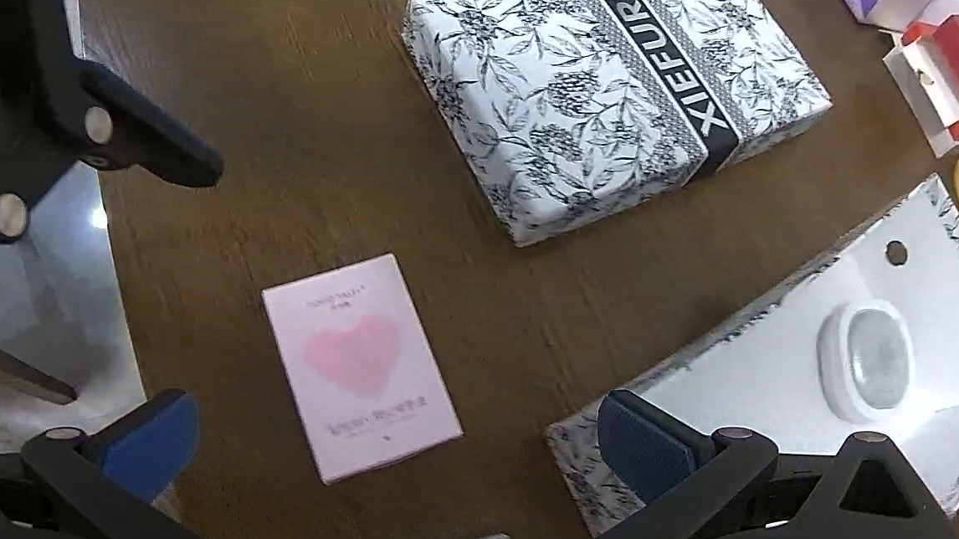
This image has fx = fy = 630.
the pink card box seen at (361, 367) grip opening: 3in
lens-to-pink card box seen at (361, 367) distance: 11in
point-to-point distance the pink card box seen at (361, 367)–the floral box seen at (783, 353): 10in
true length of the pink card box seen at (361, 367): 4in
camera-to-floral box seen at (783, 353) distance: 12in
